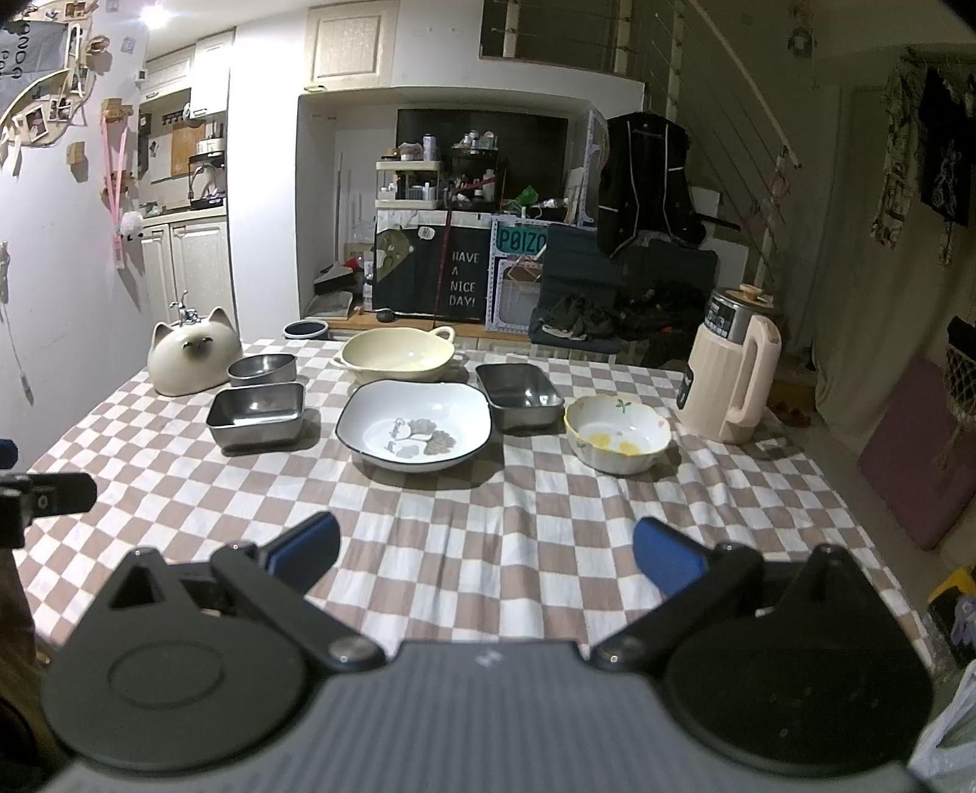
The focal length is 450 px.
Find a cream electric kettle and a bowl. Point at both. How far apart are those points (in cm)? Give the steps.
Cream electric kettle: pixel (723, 394), depth: about 58.2 cm
Bowl: pixel (415, 427), depth: about 58.1 cm
Gap in the image plane: about 43.1 cm
Depth gap = 58.2 - 58.1 = 0.1 cm
Distance = sqrt(gap in the image plane^2 + depth gap^2) = sqrt(43.1^2 + 0.1^2) = 43.1 cm
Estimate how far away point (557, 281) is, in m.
2.002
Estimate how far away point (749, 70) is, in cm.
152.1
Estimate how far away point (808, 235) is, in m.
2.016
